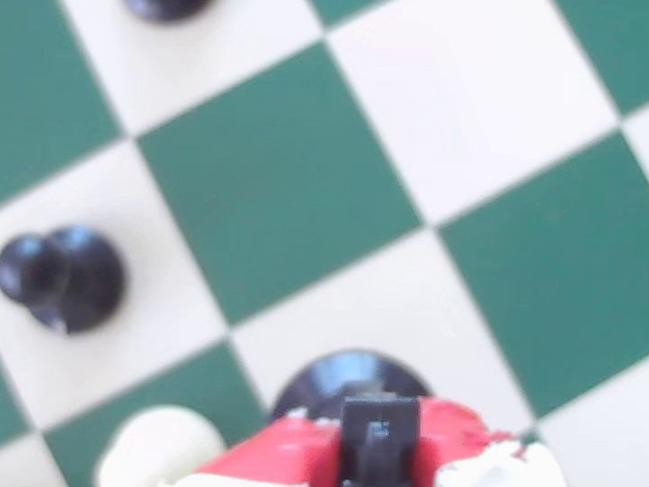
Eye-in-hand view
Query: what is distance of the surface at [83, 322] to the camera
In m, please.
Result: 0.180
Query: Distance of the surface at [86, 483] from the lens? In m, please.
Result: 0.181
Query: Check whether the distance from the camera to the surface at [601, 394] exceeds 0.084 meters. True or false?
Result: True
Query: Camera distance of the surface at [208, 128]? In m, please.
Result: 0.188
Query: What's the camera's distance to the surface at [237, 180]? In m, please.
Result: 0.186
